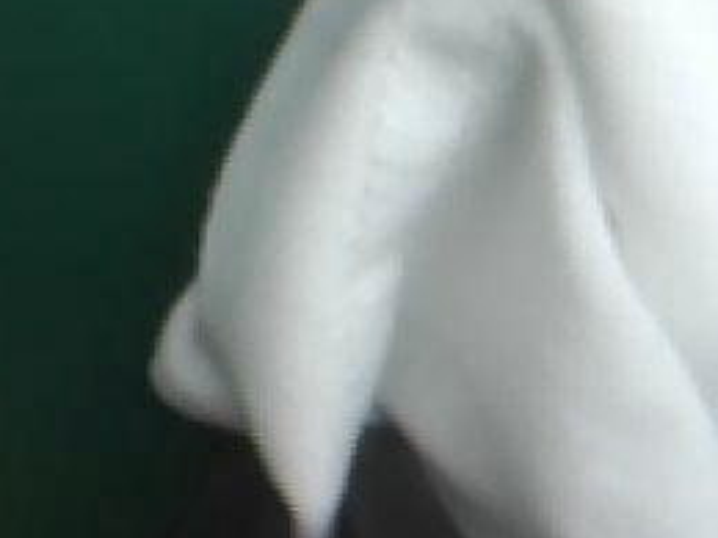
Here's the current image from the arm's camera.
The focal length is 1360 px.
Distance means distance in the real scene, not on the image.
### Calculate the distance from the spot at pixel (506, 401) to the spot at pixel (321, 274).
Around 0.8 inches.

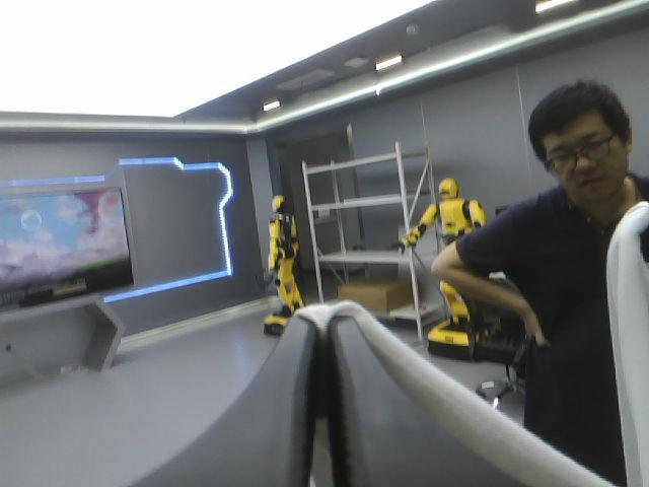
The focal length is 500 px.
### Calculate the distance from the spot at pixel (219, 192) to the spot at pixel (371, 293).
Around 62.1 inches.

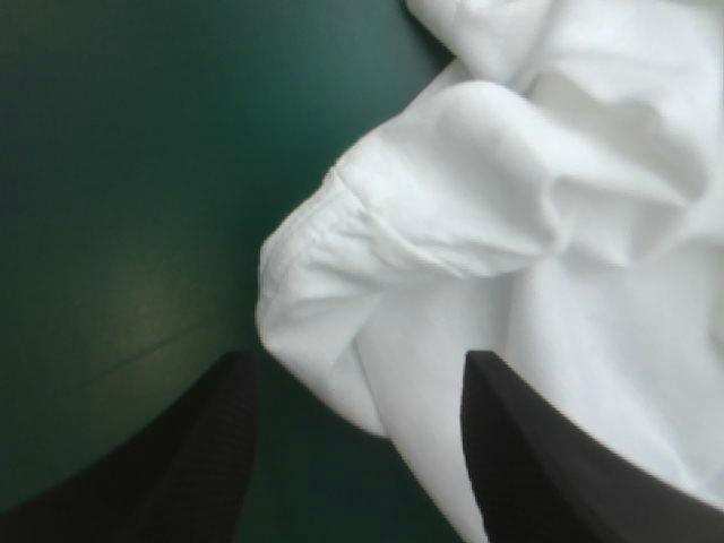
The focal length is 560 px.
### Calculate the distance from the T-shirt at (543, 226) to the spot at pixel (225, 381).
Around 3.8 inches.

